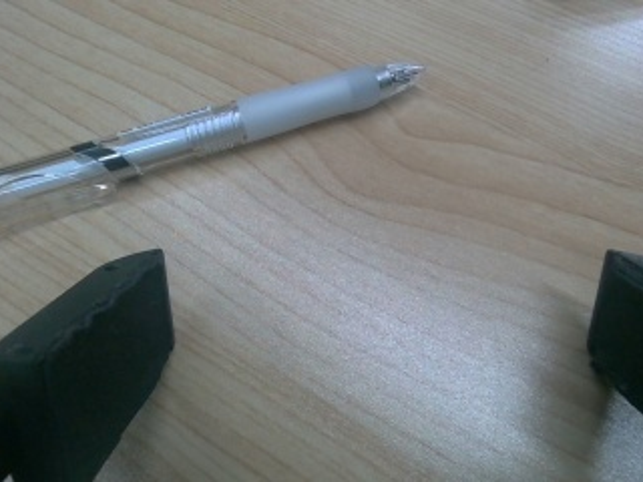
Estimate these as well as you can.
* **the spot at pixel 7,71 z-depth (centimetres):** 14
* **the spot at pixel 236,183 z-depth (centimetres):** 12
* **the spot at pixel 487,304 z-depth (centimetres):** 10
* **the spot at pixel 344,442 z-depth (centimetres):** 9
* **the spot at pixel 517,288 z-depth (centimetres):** 10
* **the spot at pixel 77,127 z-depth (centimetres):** 13
